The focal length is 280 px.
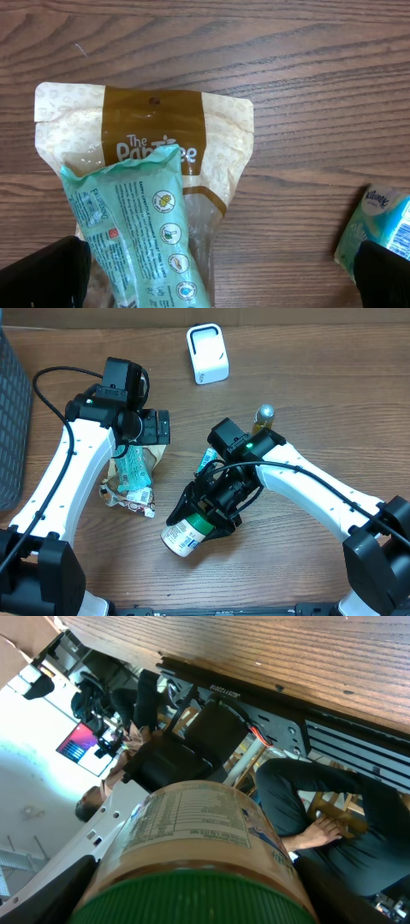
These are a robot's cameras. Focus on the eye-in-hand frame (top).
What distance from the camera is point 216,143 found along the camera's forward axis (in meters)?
0.198

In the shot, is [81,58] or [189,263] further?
[81,58]

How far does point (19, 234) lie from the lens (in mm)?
229

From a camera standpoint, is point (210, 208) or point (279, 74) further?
point (279, 74)

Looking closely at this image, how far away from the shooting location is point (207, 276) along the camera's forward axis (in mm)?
195

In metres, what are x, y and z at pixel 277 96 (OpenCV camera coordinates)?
(0.060, -0.047, 0.225)

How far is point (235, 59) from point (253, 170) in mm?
91

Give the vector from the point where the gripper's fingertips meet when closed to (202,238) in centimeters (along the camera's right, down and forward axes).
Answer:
(-0.5, 2.6, 10.2)

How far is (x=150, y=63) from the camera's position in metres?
0.220

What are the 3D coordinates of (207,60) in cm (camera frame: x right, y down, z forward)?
(0.2, -7.4, 22.1)

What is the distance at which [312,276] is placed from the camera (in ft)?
0.788

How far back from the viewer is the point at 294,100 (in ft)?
0.741

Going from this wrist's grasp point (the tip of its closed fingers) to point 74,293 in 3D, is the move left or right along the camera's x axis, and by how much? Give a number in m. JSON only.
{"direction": "left", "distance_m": 0.047}

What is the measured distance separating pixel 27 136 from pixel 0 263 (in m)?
0.106

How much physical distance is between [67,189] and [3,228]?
101 mm

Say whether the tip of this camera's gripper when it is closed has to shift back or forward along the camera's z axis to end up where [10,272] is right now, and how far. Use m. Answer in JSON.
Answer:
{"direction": "back", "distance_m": 0.026}

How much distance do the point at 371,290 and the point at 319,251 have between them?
16.8cm

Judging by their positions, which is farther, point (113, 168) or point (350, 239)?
point (350, 239)

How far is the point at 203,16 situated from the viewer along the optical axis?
0.218m

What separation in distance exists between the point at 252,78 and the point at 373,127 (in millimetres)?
113

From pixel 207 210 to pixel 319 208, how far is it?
103 mm

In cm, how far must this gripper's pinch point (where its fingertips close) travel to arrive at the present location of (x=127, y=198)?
8.1

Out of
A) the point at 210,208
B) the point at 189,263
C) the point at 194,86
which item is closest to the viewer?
the point at 189,263

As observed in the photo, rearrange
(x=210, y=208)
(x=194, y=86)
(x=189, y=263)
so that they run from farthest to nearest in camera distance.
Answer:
(x=194, y=86) → (x=210, y=208) → (x=189, y=263)

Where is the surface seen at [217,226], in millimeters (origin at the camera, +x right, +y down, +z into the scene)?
(10, 55, 211)

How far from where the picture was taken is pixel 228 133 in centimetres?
20.5

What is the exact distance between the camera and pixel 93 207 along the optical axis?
0.169m
